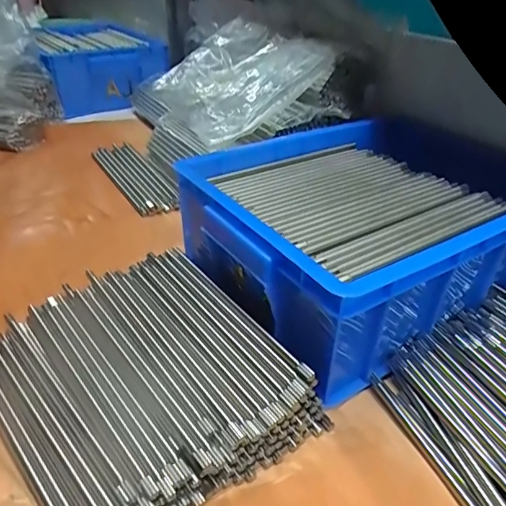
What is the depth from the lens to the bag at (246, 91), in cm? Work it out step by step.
Edge pixels: (134, 105), (334, 54)
Actual size parallel to the image plane ≈ 30.0 cm
Size in the image = √((334 - 134)² + (105 - 54)²) = 206 px
Focal length ≈ 470 px
Distance from the camera = focal length × actual size / size in the image = 470 × 30.0 / 206 = 68.4 cm
